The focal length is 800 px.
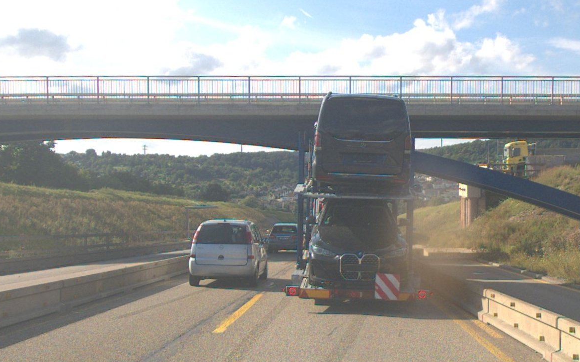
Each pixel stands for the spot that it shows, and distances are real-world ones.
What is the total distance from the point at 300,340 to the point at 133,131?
33.6 metres

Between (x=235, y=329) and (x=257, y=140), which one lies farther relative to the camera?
(x=257, y=140)

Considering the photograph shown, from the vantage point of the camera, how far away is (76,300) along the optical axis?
14455 millimetres

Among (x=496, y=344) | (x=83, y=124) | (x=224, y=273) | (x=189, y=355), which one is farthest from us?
(x=83, y=124)

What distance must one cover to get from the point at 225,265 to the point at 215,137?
24.1m

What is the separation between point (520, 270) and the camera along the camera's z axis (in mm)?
27133

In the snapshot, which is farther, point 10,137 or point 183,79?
point 10,137

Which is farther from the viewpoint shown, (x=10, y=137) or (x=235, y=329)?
(x=10, y=137)

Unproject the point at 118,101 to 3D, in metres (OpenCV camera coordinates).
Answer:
(-9.00, -3.97, 43.32)

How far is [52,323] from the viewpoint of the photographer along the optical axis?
12.3 m

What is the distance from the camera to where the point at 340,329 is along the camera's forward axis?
38.5 feet

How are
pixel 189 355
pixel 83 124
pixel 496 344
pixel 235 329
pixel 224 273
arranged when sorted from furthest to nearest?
pixel 83 124 > pixel 224 273 > pixel 235 329 > pixel 496 344 > pixel 189 355

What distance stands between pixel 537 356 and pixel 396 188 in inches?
267

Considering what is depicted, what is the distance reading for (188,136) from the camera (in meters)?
44.6

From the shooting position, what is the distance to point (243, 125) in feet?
139

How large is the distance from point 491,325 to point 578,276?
384 inches

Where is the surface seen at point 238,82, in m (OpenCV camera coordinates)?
(-2.51, -4.61, 39.88)

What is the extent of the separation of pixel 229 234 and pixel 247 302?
3.81m

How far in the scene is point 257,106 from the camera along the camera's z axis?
1560 inches

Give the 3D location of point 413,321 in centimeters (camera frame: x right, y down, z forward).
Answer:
(201, 218, 1286)

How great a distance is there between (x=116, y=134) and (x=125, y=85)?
26.9 ft

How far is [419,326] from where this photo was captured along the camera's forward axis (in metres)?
12.1

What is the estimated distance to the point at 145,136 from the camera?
4791 centimetres
